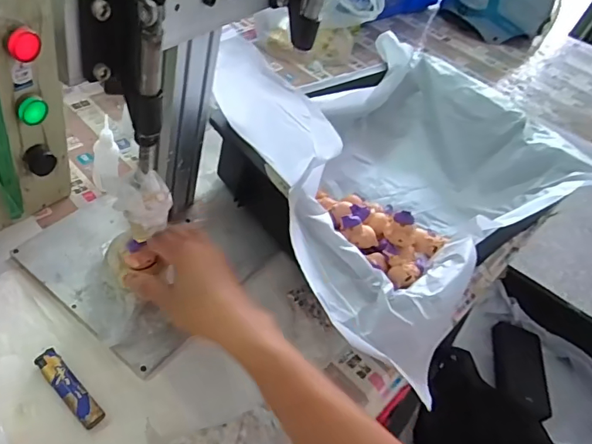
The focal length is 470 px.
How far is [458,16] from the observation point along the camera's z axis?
44.48 inches

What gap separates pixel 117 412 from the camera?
39.7 cm

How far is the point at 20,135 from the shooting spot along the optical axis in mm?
431

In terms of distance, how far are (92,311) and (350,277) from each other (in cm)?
25.3

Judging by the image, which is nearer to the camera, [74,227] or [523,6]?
[74,227]

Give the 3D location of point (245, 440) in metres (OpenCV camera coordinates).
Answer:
(-0.046, 0.192, 0.410)

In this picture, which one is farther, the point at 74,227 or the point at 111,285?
the point at 74,227

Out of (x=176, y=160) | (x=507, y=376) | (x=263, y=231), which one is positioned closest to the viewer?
(x=176, y=160)

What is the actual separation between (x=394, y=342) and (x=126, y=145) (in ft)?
1.409

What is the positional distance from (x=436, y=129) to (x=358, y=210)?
311 mm

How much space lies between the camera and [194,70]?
0.428m

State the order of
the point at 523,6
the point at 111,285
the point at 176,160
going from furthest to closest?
the point at 523,6, the point at 176,160, the point at 111,285

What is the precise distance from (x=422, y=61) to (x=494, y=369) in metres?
0.499

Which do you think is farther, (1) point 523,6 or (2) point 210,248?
(1) point 523,6

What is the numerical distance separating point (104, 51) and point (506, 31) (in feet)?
3.464

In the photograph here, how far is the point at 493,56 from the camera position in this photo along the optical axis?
43.65 inches

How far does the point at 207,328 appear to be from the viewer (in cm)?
38.0

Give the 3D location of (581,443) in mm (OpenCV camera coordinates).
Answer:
(417, 331, 786)

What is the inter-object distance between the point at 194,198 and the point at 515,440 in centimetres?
54.9

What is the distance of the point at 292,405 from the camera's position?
0.373 meters

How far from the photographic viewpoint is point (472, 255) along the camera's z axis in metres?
0.496

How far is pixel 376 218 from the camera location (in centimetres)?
52.8

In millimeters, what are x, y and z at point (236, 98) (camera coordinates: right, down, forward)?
(-63, -126, 481)
